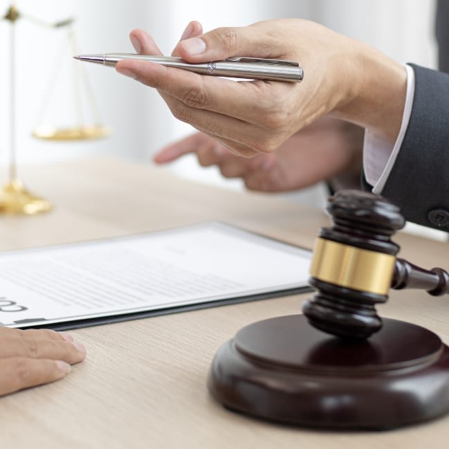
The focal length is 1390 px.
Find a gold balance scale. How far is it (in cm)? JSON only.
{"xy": [79, 131], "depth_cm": 126.2}
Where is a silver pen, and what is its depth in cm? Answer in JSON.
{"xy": [213, 66], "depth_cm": 79.8}
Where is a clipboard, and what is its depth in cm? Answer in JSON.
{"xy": [115, 249], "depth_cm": 99.3}
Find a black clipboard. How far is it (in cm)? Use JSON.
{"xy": [108, 319], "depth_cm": 82.3}
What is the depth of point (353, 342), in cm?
70.0
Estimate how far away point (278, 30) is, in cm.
83.1
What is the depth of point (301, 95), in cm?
83.3
